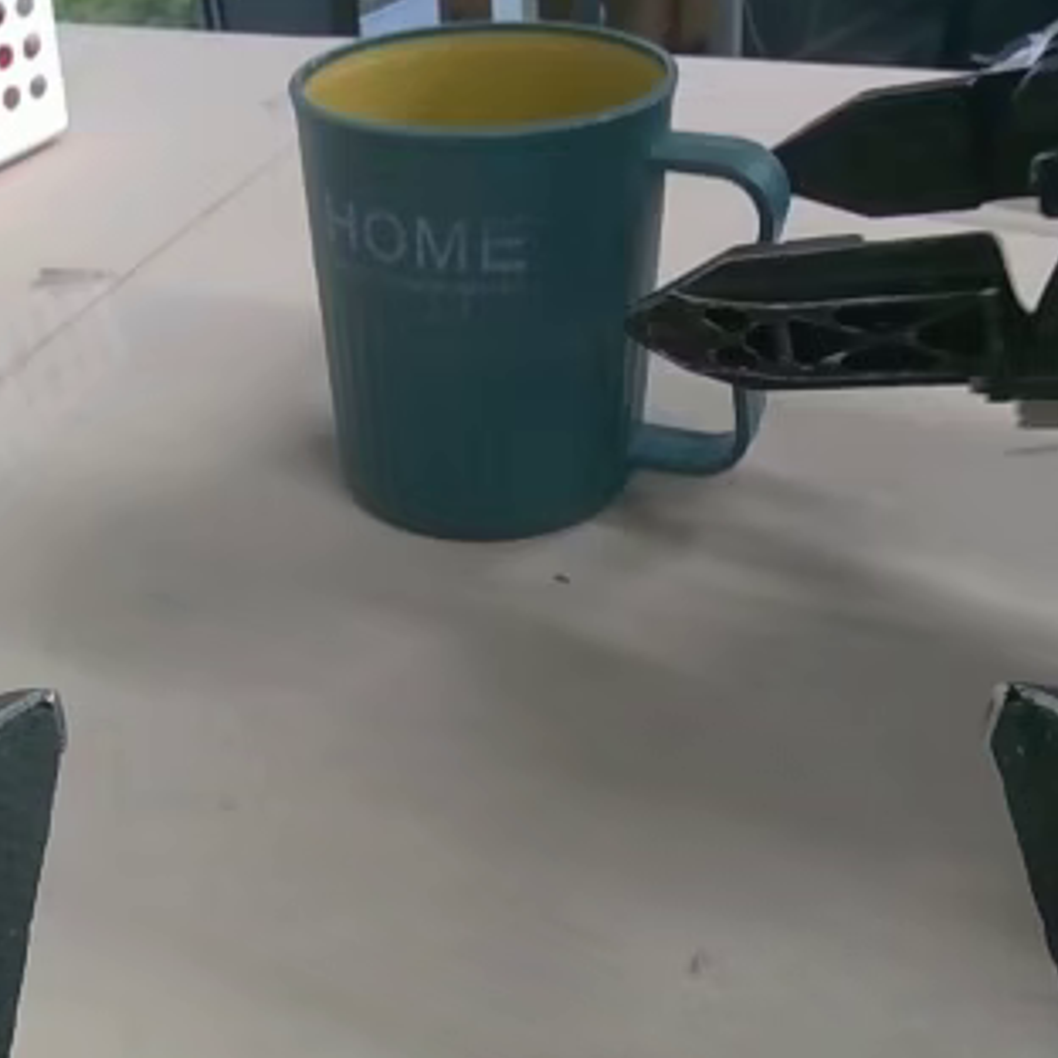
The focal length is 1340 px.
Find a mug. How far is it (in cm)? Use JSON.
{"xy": [490, 272], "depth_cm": 26.3}
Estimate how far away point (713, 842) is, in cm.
22.2
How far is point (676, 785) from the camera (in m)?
0.234
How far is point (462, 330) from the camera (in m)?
0.271
